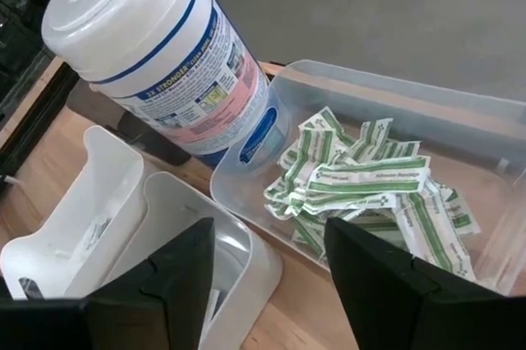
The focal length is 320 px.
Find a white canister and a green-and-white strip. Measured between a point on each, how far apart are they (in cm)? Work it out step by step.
White canister: at (157, 52), depth ≈ 18.7 cm
Green-and-white strip: at (389, 175), depth ≈ 21.2 cm
Difference across the image ≈ 16.7 cm
Depth difference = 21.2 − 18.7 = 2.5 cm
Straight-line distance = √(difference across the image² + depth difference²) = √(16.7² + 2.5²) = 16.9 cm
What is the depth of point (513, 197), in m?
0.216
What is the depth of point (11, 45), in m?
3.068
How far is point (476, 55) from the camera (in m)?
1.130
